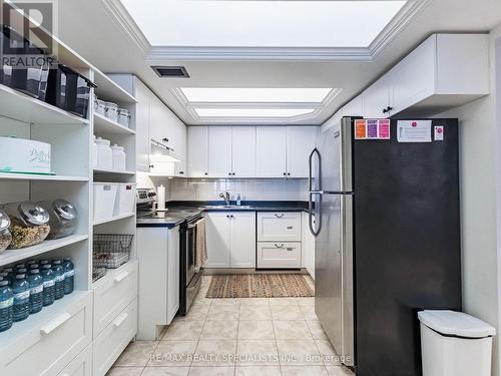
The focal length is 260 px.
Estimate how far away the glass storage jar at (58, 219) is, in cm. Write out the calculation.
Opposite edges: (58, 198), (58, 238)
True size ≈ 21.7 cm
Size in the image = 238 - 198 = 40 px
Distance = focal length × true size / size in the image = 260 × 21.7 / 40 = 141.1 cm
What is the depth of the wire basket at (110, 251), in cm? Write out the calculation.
Opposite edges: (92, 251), (131, 251)
True size ≈ 30.0 cm
Size in the image = 131 - 92 = 39 px
Distance = focal length × true size / size in the image = 260 × 30.0 / 39 = 200.0 cm
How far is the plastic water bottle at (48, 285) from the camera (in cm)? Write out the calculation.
Opposite edges: (47, 263), (50, 305)
True size ≈ 20.6 cm
Size in the image = √((50 - 47)² + (305 - 263)²) = 42 px
Distance = focal length × true size / size in the image = 260 × 20.6 / 42 = 127.5 cm
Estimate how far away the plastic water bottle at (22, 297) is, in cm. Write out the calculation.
Opposite edges: (20, 272), (21, 320)
True size ≈ 21.1 cm
Size in the image = √((21 - 20)² + (320 - 272)²) = 48 px
Distance = focal length × true size / size in the image = 260 × 21.1 / 48 = 114.3 cm
